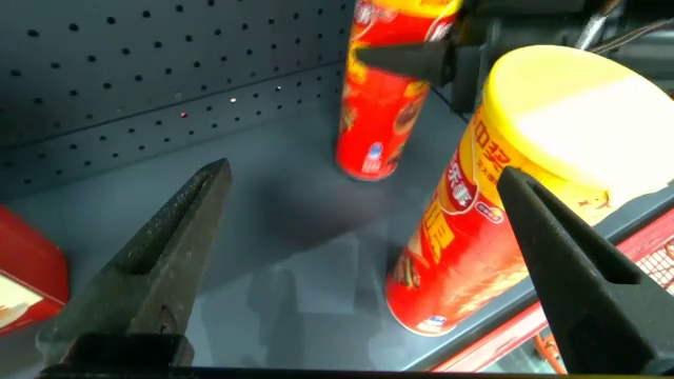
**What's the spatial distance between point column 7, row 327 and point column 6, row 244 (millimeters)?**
Point column 7, row 327 and point column 6, row 244 are 74 mm apart.

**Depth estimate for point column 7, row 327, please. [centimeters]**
From the viewpoint of this photo, point column 7, row 327 is 24.0 cm away.

